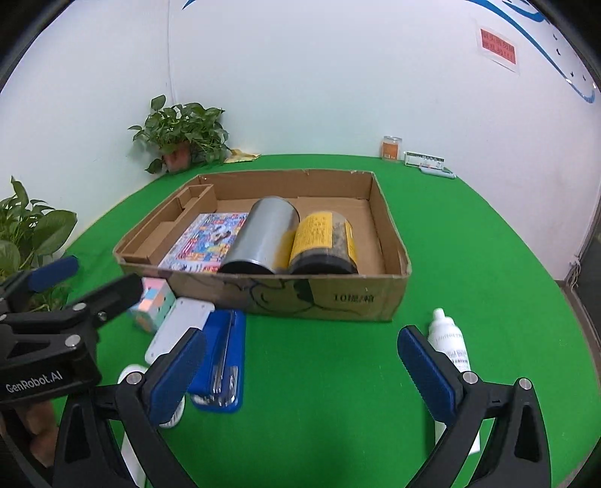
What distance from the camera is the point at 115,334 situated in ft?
0.834

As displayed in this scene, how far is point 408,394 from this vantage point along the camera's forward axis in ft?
0.643

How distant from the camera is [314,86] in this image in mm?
781

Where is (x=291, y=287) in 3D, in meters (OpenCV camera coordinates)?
(-0.012, 0.030, 0.247)

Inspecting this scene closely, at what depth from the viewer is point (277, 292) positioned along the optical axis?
0.255 m

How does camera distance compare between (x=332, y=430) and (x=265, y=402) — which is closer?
(x=332, y=430)

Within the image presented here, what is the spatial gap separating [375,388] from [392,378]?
23 millimetres

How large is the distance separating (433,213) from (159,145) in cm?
110.4

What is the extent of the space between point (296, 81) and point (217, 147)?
1.535 ft

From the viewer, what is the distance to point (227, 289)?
0.262 meters

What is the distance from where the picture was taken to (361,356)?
23.9cm

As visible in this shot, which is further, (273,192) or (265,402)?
(273,192)

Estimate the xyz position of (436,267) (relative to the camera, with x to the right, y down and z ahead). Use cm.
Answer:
(23.0, 1.3, 34.8)

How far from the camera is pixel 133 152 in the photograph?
2.434 ft

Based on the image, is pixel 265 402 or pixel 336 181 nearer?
pixel 265 402

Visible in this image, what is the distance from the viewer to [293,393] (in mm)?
209

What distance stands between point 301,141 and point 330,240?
2.846 ft
